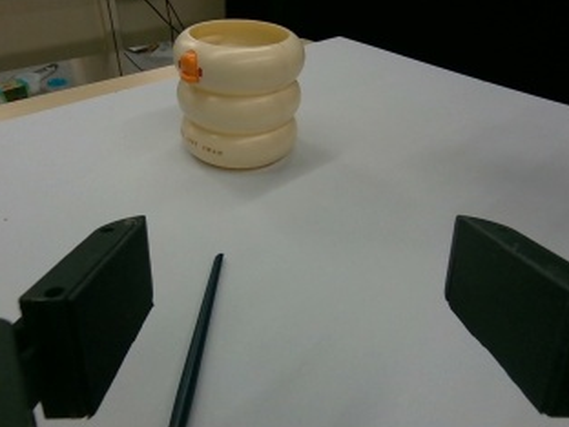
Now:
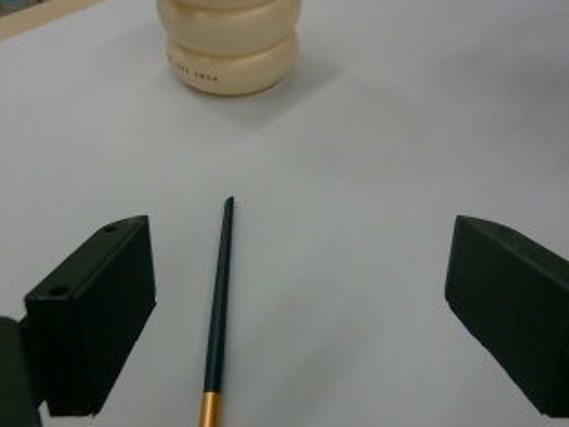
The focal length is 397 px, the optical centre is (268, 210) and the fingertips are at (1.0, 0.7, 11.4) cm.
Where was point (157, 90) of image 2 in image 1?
[168, 160]
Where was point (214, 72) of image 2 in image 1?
[219, 146]
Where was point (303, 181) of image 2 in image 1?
[290, 246]
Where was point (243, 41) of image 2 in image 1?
[247, 122]
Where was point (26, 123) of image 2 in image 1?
[45, 177]
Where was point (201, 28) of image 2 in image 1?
[212, 109]
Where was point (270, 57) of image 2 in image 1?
[271, 138]
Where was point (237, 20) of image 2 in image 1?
[244, 106]
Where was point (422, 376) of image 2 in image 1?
out of view
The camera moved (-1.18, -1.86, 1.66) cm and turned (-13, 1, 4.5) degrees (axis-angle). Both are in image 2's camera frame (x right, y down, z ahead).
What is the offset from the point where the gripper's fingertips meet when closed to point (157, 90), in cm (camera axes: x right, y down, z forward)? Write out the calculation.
Same point in image 1: (168, 160)
Lens distortion: small
With the camera's turn undone = (168, 160) rotated by (13, -1, -4.5) degrees = (147, 73)
Disparity in y = 73 - 90 = -17 px
Pixels from centre = 73 - 210 = -137 px
Depth = (focal length * move down - pixels from centre * move ahead) / disparity = (397 * (-1.86) - (-137) * 1.66) / (-17) = (-738.42 - (-227.42)) / (-17) = -511 / (-17) = 30.1 cm
Right of the camera = (x - centre x) * depth / focal length = (157 - 268) * 30.1 / 397 = -8.4 cm
Down from the camera = (y - centre y) * depth / focal length = (90 - 210) * 30.1 / 397 = -9.1 cm
Offset = (right, down, depth) - fingertips = (-8.4, -9.1, 30.1) - (1.0, 0.7, 11.4) = (-9.4, -9.8, 18.7) cm
Would closing now pinch that exact spot? no
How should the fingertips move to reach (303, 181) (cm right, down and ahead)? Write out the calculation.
Same point in image 1: (290, 246)
Lens distortion: small
With the camera's turn undone = (290, 246) rotated by (13, -1, -4.5) degrees = (282, 154)
Disparity in y = 154 - 181 = -27 px
Pixels from centre = 154 - 210 = -56 px
Depth = (focal length * move down - pixels from centre * move ahead) / disparity = (397 * (-1.86) - (-56) * 1.66) / (-27) = (-738.42 - (-92.96)) / (-27) = -645.46 / (-27) = 23.9 cm
Right of the camera = (x - centre x) * depth / focal length = (303 - 268) * 23.9 / 397 = 2.1 cm
Down from the camera = (y - centre y) * depth / focal length = (181 - 210) * 23.9 / 397 = -1.7 cm
Offset = (right, down, depth) - fingertips = (2.1, -1.7, 23.9) - (1.0, 0.7, 11.4) = (1.1, -2.4, 12.5) cm
Would closing now pinch that exact spot? no
